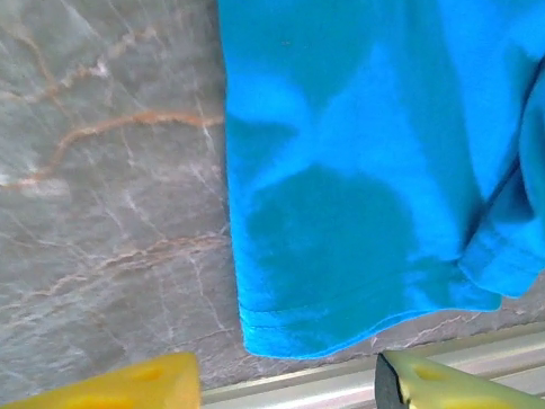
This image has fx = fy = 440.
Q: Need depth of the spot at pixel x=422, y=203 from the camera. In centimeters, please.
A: 15.8 centimeters.
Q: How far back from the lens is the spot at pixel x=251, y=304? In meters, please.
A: 0.150 meters.
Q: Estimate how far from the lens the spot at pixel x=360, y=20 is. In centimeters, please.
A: 11.9 centimeters.
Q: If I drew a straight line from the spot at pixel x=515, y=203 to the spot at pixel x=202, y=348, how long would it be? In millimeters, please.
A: 126 millimeters.
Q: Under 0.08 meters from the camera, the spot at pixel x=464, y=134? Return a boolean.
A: False
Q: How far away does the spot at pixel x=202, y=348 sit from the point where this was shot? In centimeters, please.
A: 16.5 centimeters.
